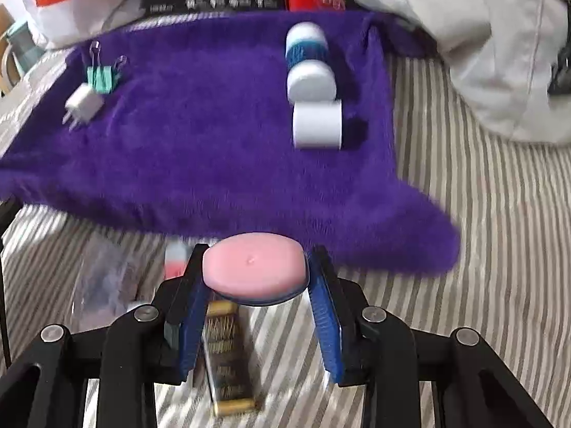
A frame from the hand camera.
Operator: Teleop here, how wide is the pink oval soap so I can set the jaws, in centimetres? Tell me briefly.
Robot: Looks like 3.3 centimetres.
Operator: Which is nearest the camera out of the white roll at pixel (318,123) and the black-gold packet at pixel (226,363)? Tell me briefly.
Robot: Should be the black-gold packet.
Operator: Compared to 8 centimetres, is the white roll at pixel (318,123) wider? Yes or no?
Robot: No.
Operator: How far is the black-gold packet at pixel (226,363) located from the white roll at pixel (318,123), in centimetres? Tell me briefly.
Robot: About 15.1 centimetres, straight-line.
